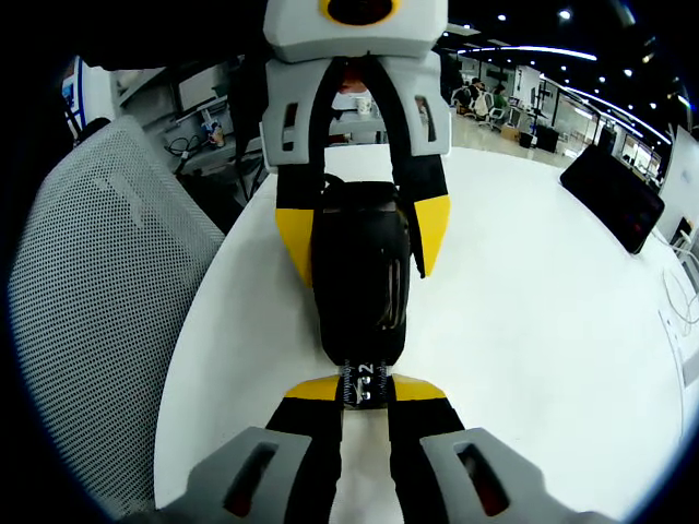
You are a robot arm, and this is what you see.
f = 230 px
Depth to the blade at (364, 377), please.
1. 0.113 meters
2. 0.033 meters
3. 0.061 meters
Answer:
1
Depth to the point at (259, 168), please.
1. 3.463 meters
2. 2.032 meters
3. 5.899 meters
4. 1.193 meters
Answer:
4
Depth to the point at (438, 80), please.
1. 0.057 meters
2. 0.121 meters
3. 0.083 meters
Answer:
3
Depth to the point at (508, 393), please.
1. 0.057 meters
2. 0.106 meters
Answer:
2
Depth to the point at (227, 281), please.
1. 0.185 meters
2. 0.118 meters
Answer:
1
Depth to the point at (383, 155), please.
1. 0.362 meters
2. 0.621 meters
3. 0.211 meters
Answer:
1
